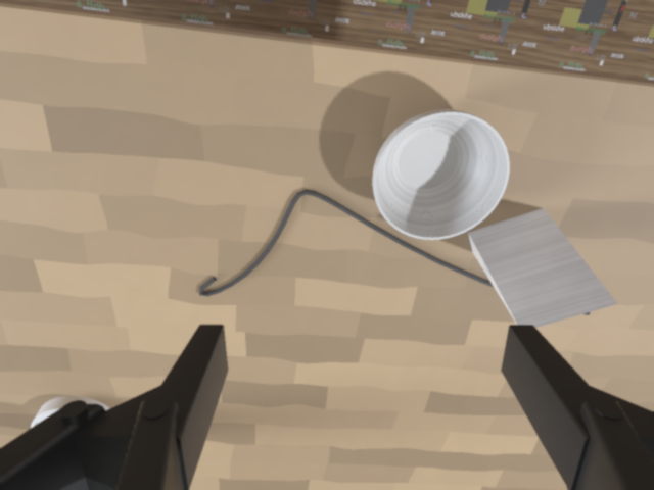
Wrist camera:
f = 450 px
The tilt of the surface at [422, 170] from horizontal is 0 degrees.
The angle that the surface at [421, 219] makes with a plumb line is 27 degrees.
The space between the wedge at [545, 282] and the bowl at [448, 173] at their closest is 4 cm.
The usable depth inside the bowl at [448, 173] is 4 cm.
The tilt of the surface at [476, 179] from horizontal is 51 degrees.
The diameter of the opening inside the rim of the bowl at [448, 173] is 10 cm.
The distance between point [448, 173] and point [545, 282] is 11 cm.
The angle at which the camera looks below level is 59 degrees.
